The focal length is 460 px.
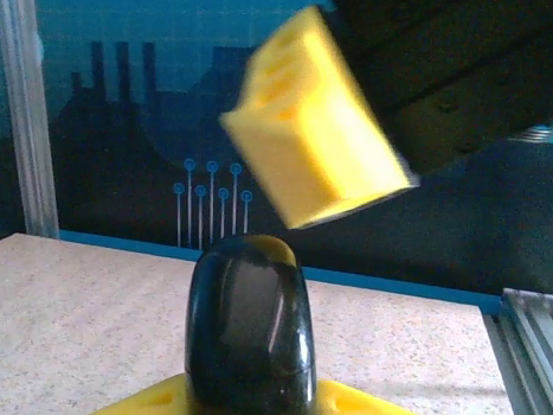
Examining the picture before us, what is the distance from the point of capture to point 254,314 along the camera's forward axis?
0.065 m

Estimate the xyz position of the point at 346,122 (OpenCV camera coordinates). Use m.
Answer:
(0.016, -0.019, 0.106)

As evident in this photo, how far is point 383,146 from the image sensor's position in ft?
0.437

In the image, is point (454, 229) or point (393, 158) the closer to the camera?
point (393, 158)

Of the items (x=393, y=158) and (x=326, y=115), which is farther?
(x=393, y=158)

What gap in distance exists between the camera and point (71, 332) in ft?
1.533

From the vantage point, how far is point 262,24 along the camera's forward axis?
61.8 centimetres

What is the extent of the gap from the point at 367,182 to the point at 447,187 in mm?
547

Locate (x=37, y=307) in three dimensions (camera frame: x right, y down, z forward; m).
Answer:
(-0.277, 0.116, 0.511)

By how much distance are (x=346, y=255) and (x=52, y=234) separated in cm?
49.5

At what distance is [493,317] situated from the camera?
0.591 m

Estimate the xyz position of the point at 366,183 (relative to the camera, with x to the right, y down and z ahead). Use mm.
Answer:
(19, -5, 100)

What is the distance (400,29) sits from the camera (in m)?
0.140

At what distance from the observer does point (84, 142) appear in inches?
28.63

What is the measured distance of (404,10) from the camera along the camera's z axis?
0.452 feet

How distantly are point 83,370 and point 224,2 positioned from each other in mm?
484

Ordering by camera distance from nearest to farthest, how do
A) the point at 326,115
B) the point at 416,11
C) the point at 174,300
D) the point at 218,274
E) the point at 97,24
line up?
the point at 218,274, the point at 326,115, the point at 416,11, the point at 174,300, the point at 97,24

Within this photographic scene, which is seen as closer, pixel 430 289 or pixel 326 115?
pixel 326 115

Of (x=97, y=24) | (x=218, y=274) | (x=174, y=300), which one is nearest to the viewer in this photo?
(x=218, y=274)

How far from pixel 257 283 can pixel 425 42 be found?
10.4 centimetres

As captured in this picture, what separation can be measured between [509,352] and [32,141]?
73.2 centimetres

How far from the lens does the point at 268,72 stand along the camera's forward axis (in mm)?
117

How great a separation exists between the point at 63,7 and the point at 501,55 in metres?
0.710
